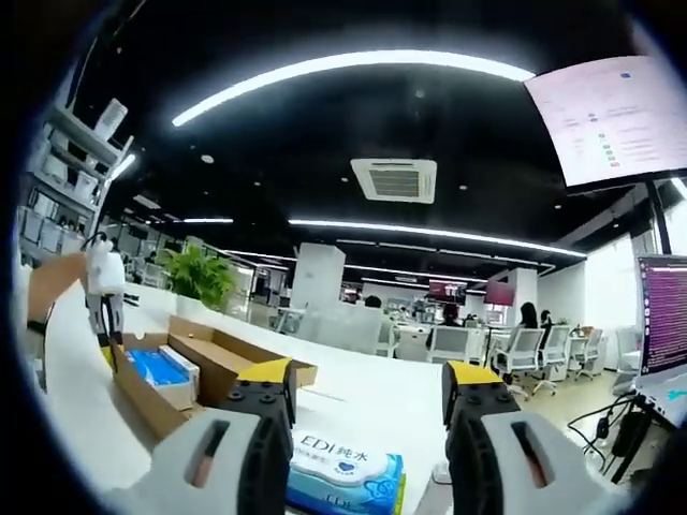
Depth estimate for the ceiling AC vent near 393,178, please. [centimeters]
About 249.2 cm
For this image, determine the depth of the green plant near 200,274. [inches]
About 28.2 in
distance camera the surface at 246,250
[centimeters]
About 462.6 cm
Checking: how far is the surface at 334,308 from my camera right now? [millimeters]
About 1279 mm
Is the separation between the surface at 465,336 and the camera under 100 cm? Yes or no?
No
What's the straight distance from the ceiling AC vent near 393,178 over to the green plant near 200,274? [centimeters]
About 227.1 cm
